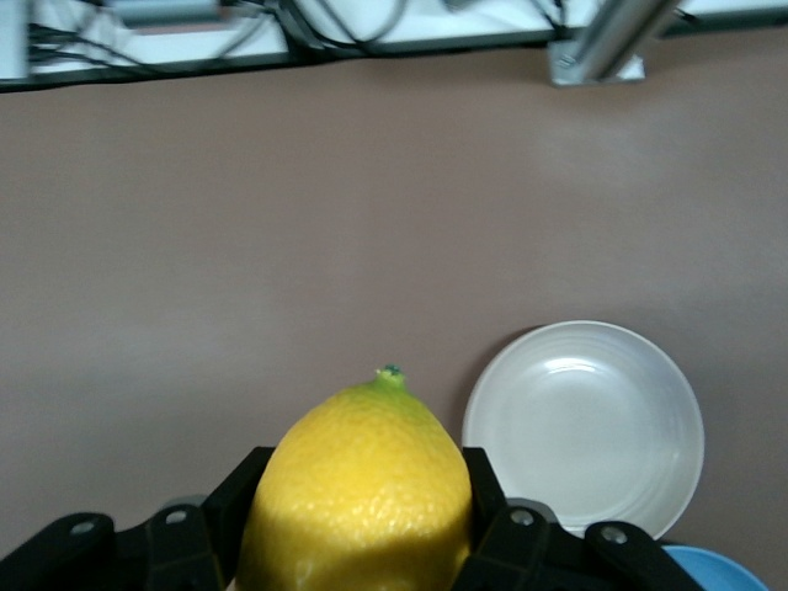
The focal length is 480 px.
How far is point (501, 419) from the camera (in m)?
0.405
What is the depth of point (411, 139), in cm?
43.3
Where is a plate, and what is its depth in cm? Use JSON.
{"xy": [584, 415], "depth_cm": 41.0}
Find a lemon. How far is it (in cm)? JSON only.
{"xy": [362, 501], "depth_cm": 11.4}
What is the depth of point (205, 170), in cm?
43.2
